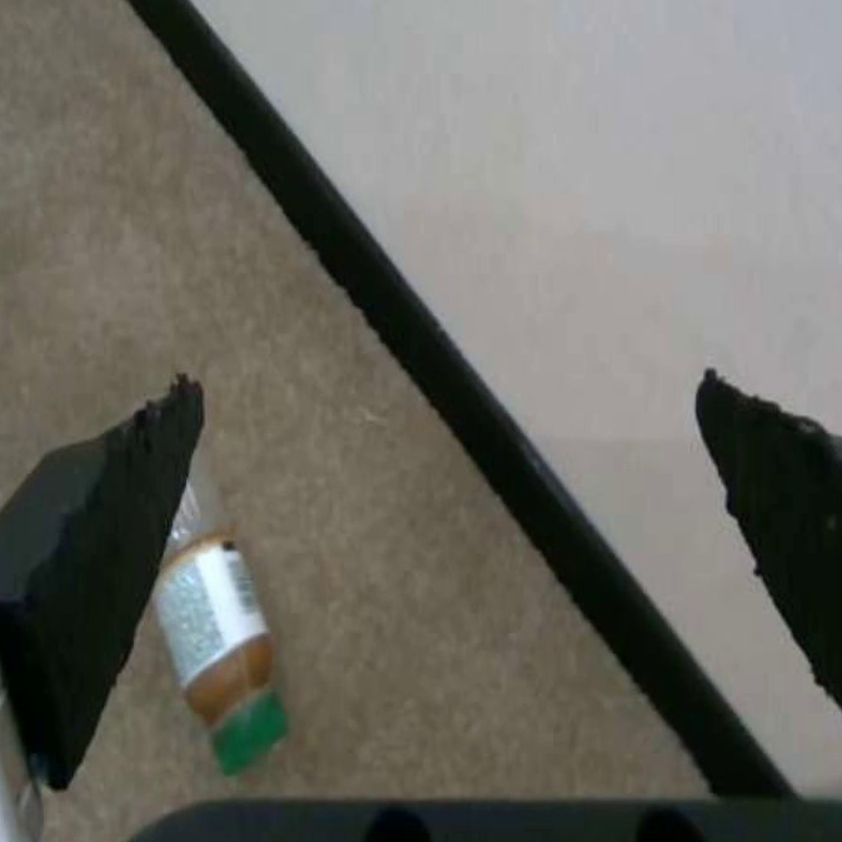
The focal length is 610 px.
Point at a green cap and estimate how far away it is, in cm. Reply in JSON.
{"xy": [255, 726], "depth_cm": 32.1}
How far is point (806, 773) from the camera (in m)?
0.412
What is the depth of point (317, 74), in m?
0.458
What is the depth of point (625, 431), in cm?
40.3
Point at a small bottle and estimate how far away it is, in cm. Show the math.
Pixel: (210, 614)
Endpoints: (162, 625), (254, 594)
Span in pixels = √((254 - 162)² + (625 - 594)²) = 97 px
Physical span ≈ 5.1 cm
Depth = focal length · physical span / span in pixels = 610 · 5.1 / 97 = 32.1 cm
